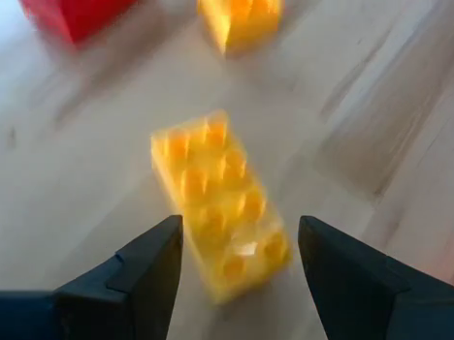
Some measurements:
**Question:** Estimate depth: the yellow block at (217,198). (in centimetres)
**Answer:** Approximately 11.6 centimetres.

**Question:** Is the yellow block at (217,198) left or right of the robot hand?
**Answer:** Left.

